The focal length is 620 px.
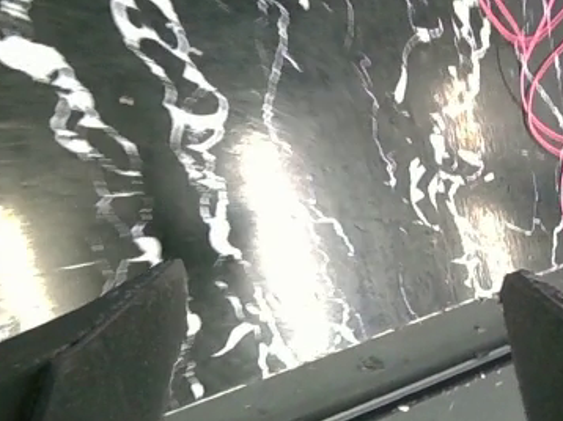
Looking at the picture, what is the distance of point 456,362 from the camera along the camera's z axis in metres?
0.34

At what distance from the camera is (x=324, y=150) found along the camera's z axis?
31.0 centimetres

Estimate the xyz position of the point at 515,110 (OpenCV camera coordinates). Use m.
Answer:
(0.132, -0.056, 0.332)

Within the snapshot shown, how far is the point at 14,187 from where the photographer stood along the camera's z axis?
0.923 ft

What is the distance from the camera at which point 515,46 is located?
13.00 inches

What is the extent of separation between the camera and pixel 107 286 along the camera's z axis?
0.29m

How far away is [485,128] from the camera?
0.33 metres

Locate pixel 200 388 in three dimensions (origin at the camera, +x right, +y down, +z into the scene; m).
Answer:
(-0.038, 0.086, 0.303)

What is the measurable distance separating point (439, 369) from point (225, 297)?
5.02 inches

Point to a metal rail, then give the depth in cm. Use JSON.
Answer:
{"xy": [480, 347], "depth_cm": 34.0}

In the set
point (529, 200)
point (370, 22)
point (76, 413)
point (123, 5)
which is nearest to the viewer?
point (76, 413)

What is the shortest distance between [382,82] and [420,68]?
23mm

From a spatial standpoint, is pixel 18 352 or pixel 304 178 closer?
pixel 18 352

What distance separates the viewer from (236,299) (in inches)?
12.00

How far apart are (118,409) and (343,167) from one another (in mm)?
221

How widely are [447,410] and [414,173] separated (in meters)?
0.13

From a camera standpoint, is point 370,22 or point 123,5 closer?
point 123,5

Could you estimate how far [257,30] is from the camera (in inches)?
11.79
